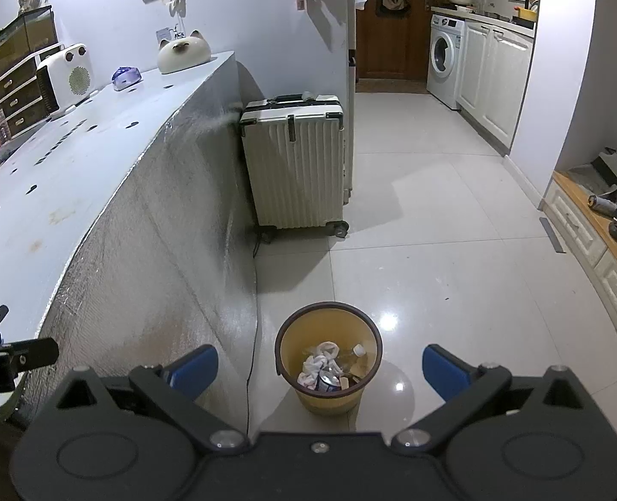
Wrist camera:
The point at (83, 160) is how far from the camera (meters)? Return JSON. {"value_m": 0.42}
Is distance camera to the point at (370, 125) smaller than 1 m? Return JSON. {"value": false}
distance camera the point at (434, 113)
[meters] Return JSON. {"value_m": 2.29}
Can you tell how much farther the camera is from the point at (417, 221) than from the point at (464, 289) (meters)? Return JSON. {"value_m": 0.28}
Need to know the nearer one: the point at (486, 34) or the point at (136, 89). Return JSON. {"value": "point at (136, 89)"}
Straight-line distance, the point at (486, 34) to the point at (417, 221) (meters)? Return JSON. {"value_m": 1.54}
